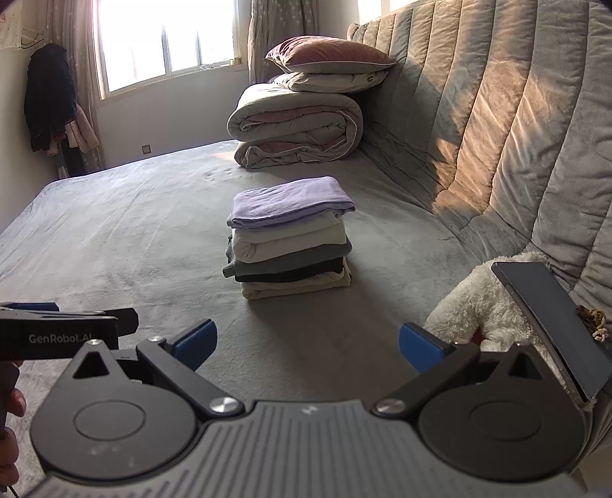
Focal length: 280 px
Question: From the camera, how far is the spot at (525,316)? Use a full sentence.
Answer: From the viewpoint of this photo, the spot at (525,316) is 30.6 cm away.

Question: Report the point-to-point distance between the spot at (168,123) and the spot at (432,297). Use a full sentence.
Answer: The Euclidean distance from the spot at (168,123) to the spot at (432,297) measures 262.2 cm.

Question: Depth reading at the spot at (422,170)? Use a full sentence.
Answer: From the lens, the spot at (422,170) is about 77.0 cm away.

Question: how far away is the spot at (293,296) from the camera in this shot
Use a full sentence.
Answer: The spot at (293,296) has a depth from the camera of 50.8 cm.

Question: In this photo, does the spot at (432,297) lie less than 69 cm from the point the shot was taken from?
Answer: yes

Question: Compared with the spot at (296,136), is the spot at (480,64) closer to the camera?
Answer: yes

